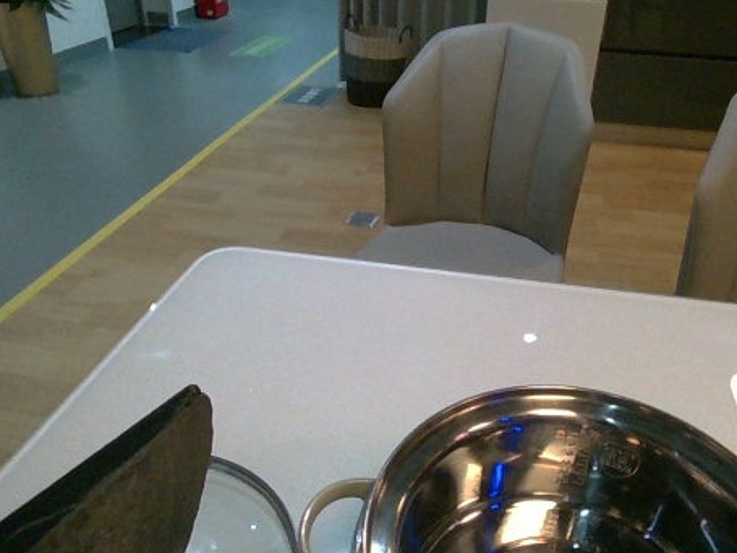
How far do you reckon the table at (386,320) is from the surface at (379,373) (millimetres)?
95
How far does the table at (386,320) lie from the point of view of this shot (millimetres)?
752
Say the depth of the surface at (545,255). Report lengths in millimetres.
1466
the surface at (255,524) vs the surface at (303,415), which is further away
surface at (303,415)
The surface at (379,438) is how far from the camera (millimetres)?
588
